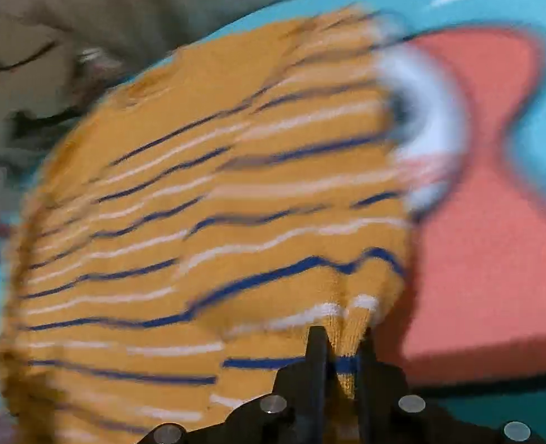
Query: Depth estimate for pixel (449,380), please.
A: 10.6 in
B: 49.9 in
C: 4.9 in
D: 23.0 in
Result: C
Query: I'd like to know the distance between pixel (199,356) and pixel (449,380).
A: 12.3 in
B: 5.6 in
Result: B
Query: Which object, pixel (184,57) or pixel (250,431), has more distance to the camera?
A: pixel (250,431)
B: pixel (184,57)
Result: B
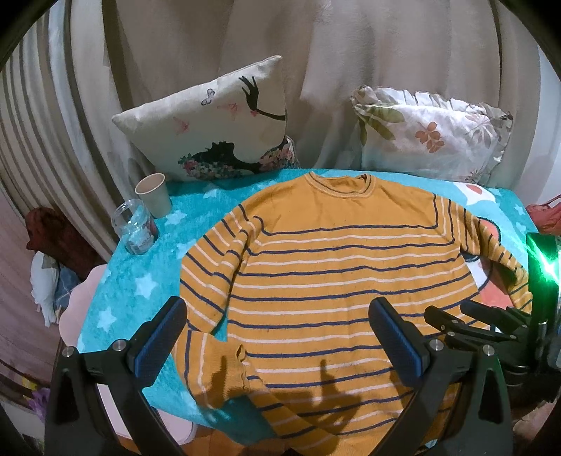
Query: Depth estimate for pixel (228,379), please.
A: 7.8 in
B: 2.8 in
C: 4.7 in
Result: A
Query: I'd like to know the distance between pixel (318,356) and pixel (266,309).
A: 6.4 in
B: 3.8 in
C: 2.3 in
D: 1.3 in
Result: B
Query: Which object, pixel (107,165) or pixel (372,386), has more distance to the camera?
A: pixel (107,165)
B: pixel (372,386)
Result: A
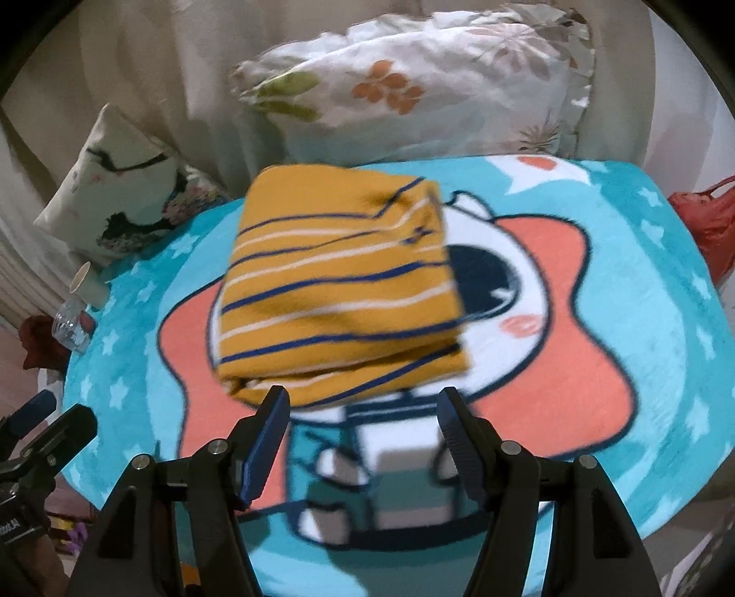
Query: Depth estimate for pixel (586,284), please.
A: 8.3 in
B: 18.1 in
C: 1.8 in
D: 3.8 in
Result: A
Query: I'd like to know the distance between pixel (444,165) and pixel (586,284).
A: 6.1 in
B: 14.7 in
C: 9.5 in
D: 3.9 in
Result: C
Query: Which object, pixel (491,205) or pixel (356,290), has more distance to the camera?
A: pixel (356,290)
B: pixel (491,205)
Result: B
